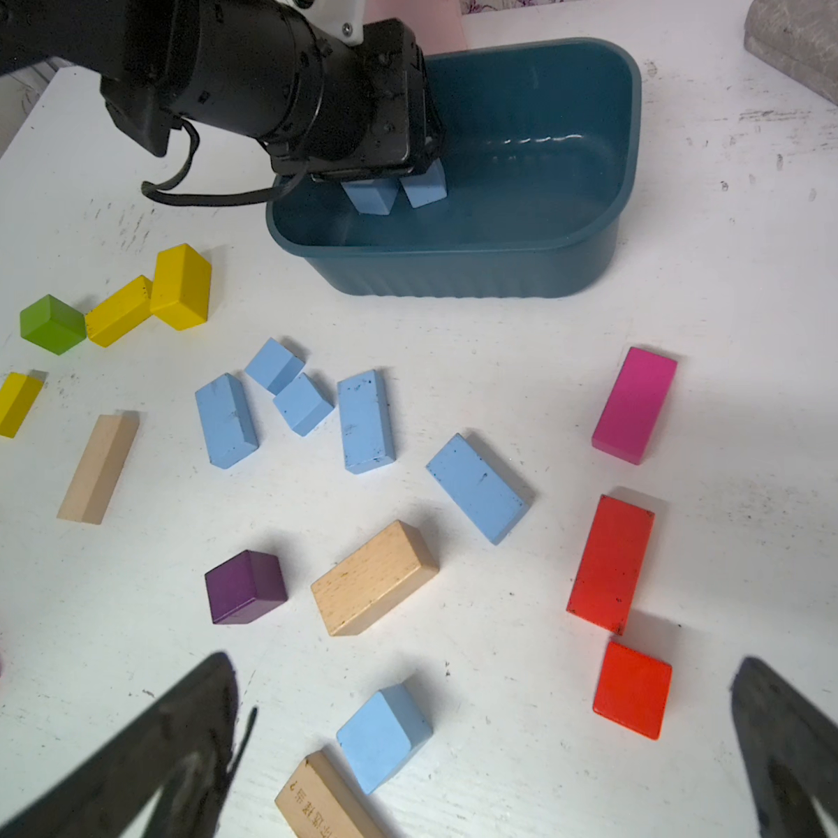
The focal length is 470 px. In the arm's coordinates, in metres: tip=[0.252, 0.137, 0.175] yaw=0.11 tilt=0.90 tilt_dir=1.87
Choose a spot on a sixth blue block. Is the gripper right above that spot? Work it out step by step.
Sixth blue block: at (384, 737)
Where the gripper would land: (560, 656)
Offset right in the image ≈ -0.084 m
Offset up in the image ≈ -0.034 m
Image right, in the arm's axes = (cos(yaw), sin(yaw)) = (cos(0.11), sin(0.11)) = (0.994, 0.110)
Image up, in the arm's axes = (-sin(yaw), cos(yaw)) = (-0.110, 0.994)
Move = offset right × image right + offset up × image up = -0.084 × (0.994, 0.110) + (-0.034) × (-0.110, 0.994) = (-0.080, -0.043) m
Target = tip + move = (0.252, 0.137) + (-0.080, -0.043) = (0.172, 0.094) m
Length of the move = √((-0.080)² + (-0.043)²) = 0.091 m
Lined up (within 0.02 m)? 0.091 ≥ 0.02, so no
